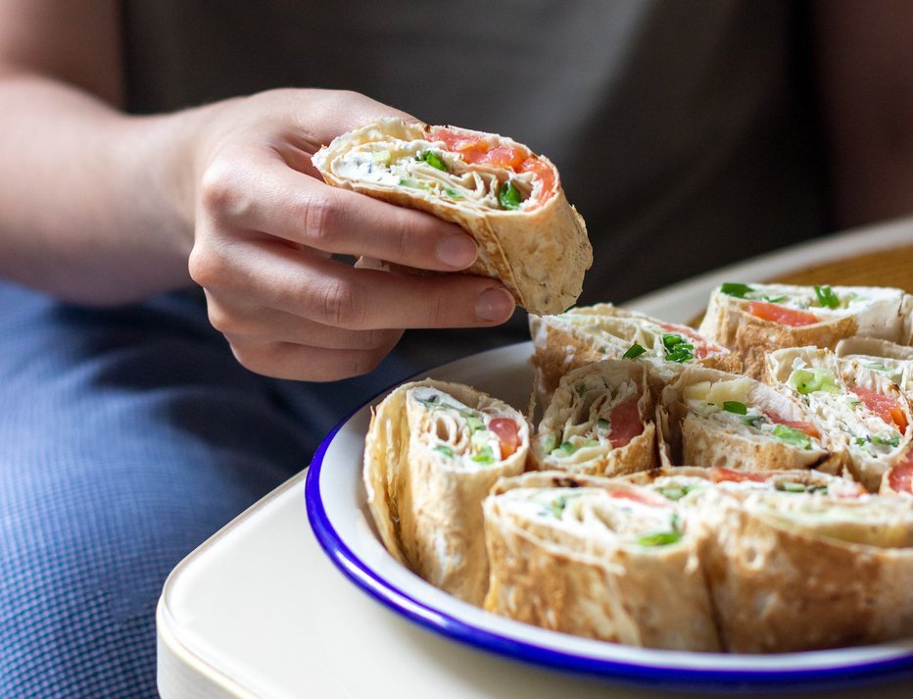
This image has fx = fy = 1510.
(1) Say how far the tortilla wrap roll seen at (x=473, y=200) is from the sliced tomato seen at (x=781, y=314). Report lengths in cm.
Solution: Approximately 11.9 centimeters.
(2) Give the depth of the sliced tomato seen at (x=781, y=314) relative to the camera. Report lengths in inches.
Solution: Approximately 18.0 inches.
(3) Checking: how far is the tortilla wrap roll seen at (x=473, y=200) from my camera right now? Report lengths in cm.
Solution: Approximately 39.1 centimeters.
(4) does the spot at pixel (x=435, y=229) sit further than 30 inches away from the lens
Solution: Nope.
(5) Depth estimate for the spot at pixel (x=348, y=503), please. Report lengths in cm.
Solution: Approximately 37.9 centimeters.
